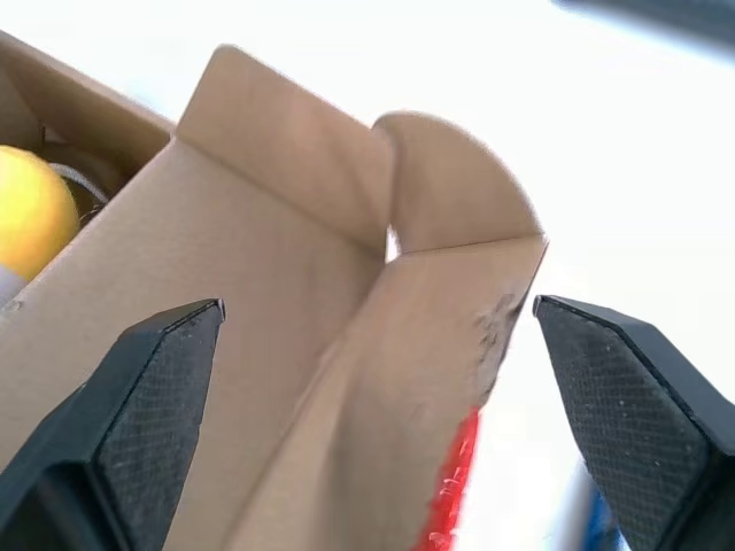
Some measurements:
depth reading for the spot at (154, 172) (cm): 15.8
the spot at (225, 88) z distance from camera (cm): 15.5
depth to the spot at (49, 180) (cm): 15.0
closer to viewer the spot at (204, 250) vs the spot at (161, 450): spot at (161, 450)
